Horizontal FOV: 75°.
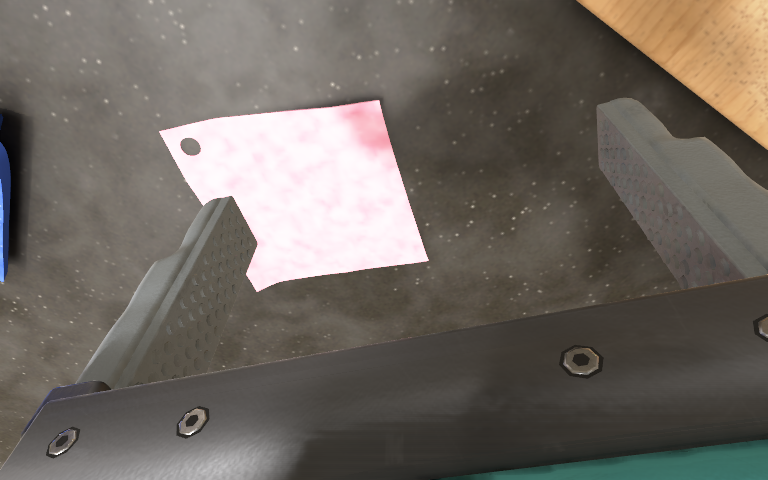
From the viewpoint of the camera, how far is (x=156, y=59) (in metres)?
0.237

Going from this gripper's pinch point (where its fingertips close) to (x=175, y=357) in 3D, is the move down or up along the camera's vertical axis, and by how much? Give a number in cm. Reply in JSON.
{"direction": "down", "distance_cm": 4.5}

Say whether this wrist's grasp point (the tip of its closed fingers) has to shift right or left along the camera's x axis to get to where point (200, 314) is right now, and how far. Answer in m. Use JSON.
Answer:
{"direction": "left", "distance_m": 0.054}

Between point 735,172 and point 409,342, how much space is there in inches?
2.98

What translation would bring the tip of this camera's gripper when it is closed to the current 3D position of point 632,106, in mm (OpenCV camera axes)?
(56, -16, -24)

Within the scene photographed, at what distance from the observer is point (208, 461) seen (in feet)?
0.200

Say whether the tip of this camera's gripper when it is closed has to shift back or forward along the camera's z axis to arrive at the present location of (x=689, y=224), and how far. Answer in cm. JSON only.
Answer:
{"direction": "back", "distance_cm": 5.9}

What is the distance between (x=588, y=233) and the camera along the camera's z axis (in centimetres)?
30.2

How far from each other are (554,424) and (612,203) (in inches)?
10.46

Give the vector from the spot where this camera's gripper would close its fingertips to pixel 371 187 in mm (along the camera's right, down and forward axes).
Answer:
(-15, -12, 128)

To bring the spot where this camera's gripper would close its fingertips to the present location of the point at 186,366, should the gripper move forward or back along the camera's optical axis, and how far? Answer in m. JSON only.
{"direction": "back", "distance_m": 0.036}

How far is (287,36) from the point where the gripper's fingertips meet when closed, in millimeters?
123

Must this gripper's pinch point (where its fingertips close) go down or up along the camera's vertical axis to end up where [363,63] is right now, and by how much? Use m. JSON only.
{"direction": "up", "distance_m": 0.067}

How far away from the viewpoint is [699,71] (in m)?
0.227

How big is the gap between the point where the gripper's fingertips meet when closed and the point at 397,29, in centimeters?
11.1

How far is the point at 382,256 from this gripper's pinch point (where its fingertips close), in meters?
0.162

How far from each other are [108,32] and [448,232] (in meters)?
0.203

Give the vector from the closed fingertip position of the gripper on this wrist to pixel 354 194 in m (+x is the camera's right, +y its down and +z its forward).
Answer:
(-0.025, -0.008, 0.132)

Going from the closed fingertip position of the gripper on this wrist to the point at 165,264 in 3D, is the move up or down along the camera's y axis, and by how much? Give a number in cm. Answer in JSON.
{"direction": "down", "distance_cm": 2.4}

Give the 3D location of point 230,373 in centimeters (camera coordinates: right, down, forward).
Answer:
(-2.2, 1.9, 7.2)
